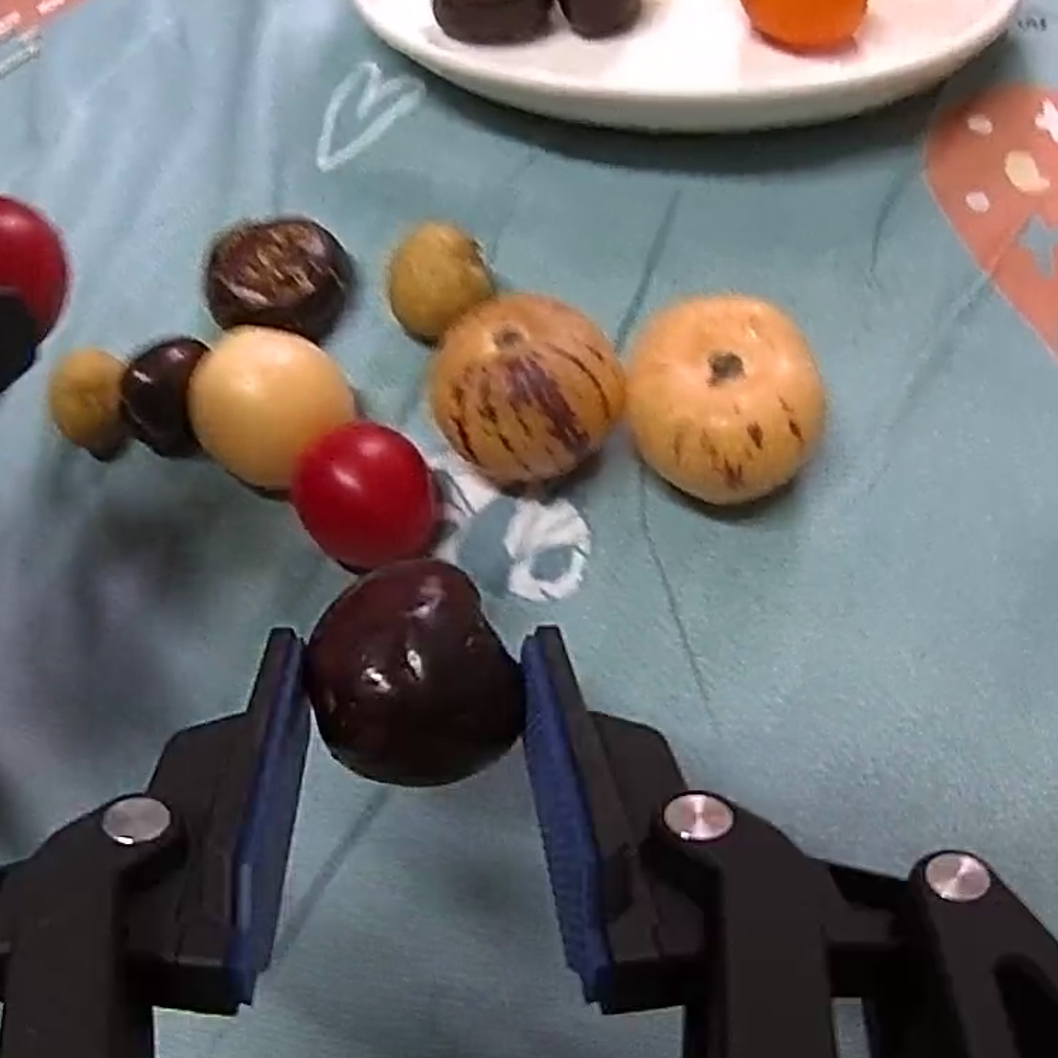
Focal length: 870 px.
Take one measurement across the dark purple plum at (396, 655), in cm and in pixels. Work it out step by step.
Real span ≈ 3.2 cm
Opposite edges: (358, 578), (460, 781)
Span in pixels = sqrt((460 - 358)^2 + (781 - 578)^2) = 227 px
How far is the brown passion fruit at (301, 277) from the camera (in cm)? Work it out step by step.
Real span ≈ 4.3 cm
Opposite edges: (205, 264), (355, 285)
Span in pixels = sqrt((355 - 205)^2 + (285 - 264)^2) = 151 px
Distance = focal length * real span / span in pixels = 870 * 4.3 / 151 = 24.8 cm
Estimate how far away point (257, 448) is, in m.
0.20
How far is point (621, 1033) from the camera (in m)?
0.13
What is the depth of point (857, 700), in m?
0.15
